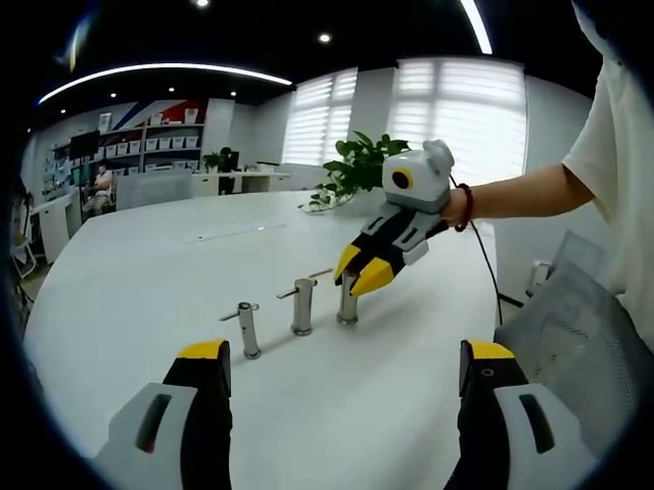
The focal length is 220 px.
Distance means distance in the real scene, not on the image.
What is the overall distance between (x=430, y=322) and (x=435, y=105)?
2.666 metres

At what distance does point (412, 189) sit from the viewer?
22.2 centimetres

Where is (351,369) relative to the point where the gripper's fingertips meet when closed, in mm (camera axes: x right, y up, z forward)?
(6, -62, 77)

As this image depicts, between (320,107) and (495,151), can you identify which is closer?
(495,151)

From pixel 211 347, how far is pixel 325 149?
3592 mm

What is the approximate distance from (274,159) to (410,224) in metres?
4.616

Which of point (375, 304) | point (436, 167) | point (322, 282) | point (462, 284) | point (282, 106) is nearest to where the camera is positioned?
point (436, 167)

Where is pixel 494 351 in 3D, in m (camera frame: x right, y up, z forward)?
(0.076, -0.051, 0.078)

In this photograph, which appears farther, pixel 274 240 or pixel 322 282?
pixel 274 240

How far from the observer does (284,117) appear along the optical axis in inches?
149.64

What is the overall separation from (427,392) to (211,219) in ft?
2.215

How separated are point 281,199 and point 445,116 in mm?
2168

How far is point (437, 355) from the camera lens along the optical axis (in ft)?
0.710

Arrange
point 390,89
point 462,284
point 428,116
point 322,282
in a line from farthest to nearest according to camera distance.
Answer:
point 390,89 → point 428,116 → point 462,284 → point 322,282

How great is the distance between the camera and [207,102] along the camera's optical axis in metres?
3.439

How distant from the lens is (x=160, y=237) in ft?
1.317

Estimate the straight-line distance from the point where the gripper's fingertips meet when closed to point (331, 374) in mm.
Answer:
93

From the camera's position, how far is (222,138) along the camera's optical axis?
407.7 centimetres

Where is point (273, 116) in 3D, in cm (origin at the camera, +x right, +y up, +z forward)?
(-153.9, 298.4, 403.9)

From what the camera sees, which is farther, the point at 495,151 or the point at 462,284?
the point at 495,151

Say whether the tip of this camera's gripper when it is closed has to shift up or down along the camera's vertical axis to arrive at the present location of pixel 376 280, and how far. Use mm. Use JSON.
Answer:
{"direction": "up", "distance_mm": 28}

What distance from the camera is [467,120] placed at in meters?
1.784

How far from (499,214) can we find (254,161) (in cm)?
541.8

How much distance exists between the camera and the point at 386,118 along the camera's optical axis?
2404 mm

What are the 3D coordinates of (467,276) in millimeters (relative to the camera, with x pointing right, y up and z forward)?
(300, -65, 452)

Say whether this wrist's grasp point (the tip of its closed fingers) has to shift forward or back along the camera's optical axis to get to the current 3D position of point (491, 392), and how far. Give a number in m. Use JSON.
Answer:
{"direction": "back", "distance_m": 0.063}

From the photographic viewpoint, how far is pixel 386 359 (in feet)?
0.686
